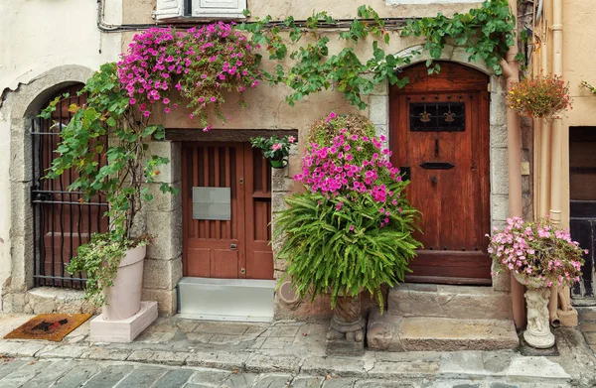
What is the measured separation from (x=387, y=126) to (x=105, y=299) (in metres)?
3.14

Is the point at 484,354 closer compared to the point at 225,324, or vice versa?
the point at 484,354

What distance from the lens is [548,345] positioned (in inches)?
176

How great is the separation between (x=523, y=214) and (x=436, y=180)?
86cm

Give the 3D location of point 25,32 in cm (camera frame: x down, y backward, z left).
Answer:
(-173, -574, 291)

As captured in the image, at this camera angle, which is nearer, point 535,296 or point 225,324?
point 535,296

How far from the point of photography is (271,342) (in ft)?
16.2

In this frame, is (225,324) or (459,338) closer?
(459,338)

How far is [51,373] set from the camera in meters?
4.53

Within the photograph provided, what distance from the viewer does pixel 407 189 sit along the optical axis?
5320 mm

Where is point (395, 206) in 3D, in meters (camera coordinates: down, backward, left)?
(0.11, -4.70, -0.85)

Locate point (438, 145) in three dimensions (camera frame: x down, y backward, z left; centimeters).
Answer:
(-47, -525, -137)

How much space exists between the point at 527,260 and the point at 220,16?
3.64 meters

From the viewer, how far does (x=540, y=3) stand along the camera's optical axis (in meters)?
4.85

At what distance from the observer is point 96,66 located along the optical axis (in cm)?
559

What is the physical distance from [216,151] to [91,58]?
1.60m

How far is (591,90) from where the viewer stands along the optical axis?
4.86 m

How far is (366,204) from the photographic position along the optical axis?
4.52 metres

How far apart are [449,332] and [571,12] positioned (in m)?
3.10

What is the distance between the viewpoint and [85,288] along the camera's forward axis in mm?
5504

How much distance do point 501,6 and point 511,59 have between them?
47 cm
